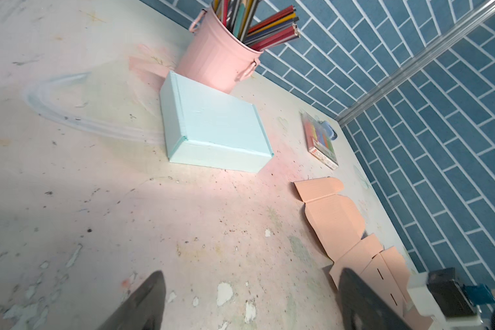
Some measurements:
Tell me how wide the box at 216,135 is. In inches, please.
4.4 inches

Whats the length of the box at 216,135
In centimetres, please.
15.7 centimetres

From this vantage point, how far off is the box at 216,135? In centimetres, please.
28.1 centimetres

